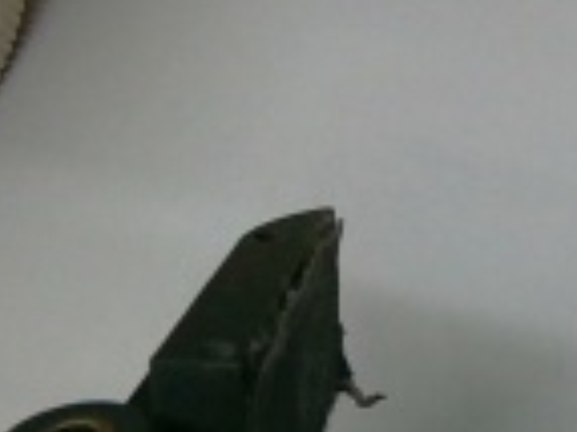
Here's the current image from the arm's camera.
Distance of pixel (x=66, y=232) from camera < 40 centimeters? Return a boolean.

True

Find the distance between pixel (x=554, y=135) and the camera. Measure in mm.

145

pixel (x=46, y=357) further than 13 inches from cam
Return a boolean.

False

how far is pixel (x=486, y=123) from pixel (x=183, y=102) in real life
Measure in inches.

2.3

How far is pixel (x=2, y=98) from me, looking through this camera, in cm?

18.4

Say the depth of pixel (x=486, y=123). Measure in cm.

15.0

